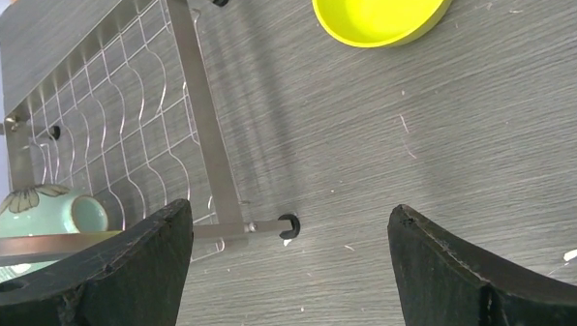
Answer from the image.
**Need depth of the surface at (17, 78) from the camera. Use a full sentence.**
The distance from the camera to the surface at (17, 78) is 74.5 cm.

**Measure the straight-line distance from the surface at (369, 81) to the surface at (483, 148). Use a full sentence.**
The vector from the surface at (369, 81) to the surface at (483, 148) has a length of 10.7 cm.

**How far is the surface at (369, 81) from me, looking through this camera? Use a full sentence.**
Along the camera's viewing axis, the surface at (369, 81) is 35.0 cm out.

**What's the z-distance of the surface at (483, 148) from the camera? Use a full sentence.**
The surface at (483, 148) has a depth from the camera of 29.6 cm.

